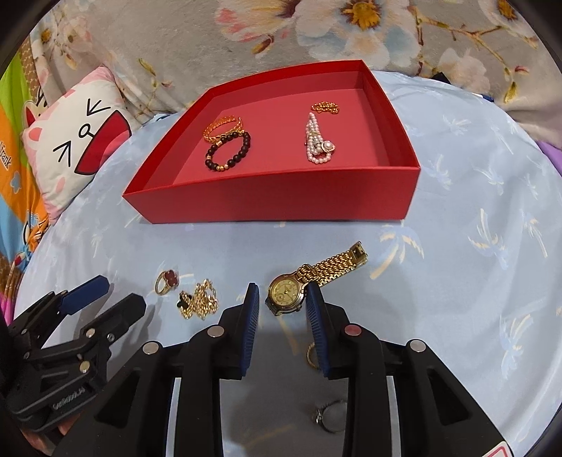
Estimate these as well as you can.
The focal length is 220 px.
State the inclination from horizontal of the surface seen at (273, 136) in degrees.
6
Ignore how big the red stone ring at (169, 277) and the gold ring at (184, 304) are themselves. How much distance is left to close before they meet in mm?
8
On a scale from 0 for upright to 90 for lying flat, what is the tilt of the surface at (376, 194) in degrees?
5
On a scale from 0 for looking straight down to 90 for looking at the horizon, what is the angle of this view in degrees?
40
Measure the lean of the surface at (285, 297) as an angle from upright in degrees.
82
